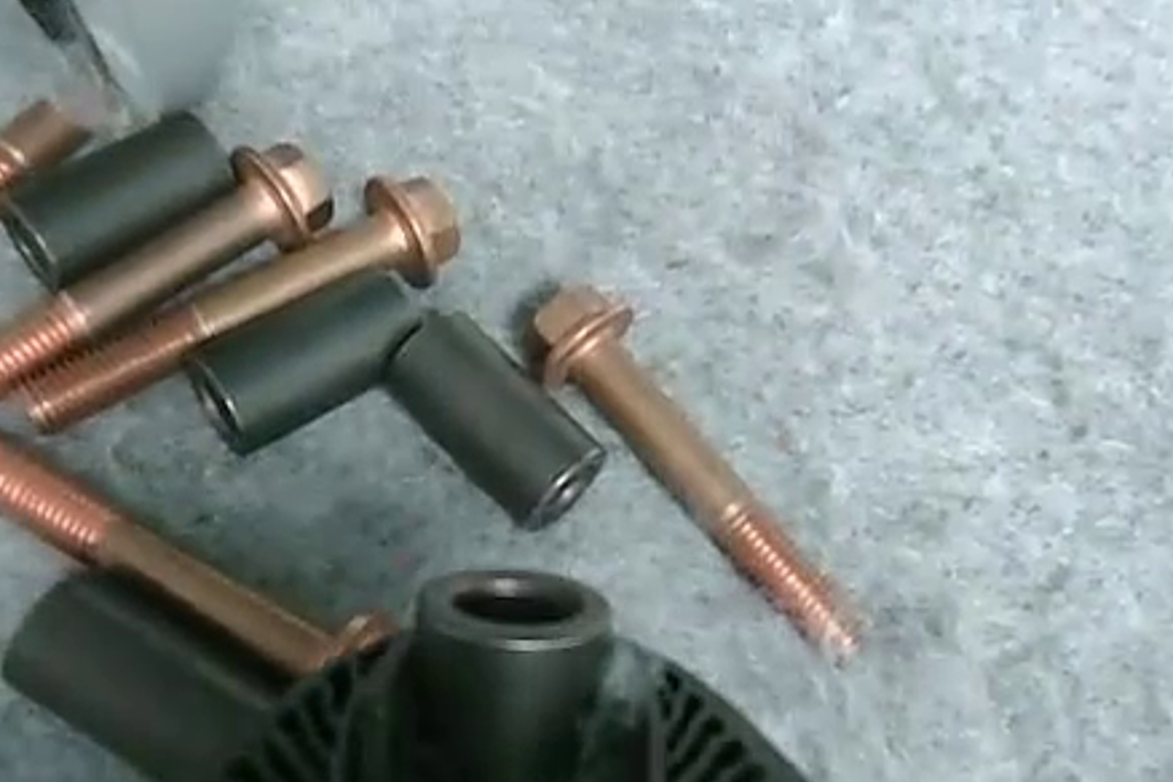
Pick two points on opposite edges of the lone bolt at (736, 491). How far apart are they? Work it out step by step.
True span ≈ 6.9 cm
Edges: (544, 302), (853, 607)
Span in pixels = sqrt((853 - 544)^2 + (607 - 302)^2) = 434 px
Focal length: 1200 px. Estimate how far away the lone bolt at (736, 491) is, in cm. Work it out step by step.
Distance = focal length * true span / span in pixels = 1200 * 6.9 / 434 = 19.1 cm
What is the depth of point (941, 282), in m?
0.228
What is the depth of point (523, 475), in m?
0.177
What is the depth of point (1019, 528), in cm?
20.3
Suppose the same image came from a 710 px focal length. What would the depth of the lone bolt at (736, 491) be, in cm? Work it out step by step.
Distance = focal length * true span / span in pixels = 710 * 6.9 / 434 = 11.3 cm
